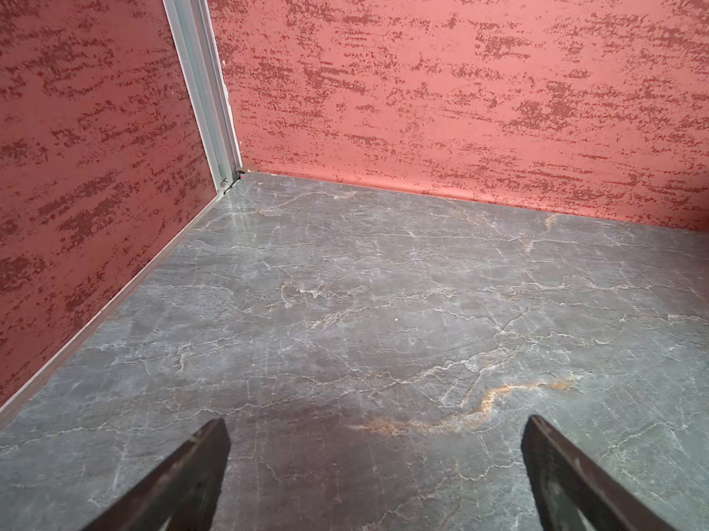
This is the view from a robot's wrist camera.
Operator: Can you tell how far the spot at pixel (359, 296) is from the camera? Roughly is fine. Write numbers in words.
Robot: Twenty-eight centimetres.
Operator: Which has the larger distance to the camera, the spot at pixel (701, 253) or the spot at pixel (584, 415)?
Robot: The spot at pixel (701, 253).
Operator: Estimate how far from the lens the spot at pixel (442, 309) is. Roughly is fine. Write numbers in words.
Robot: Twenty-seven centimetres.
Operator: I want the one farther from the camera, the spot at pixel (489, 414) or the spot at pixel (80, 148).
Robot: The spot at pixel (80, 148).
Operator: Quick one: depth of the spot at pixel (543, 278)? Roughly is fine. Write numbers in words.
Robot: Thirty centimetres.
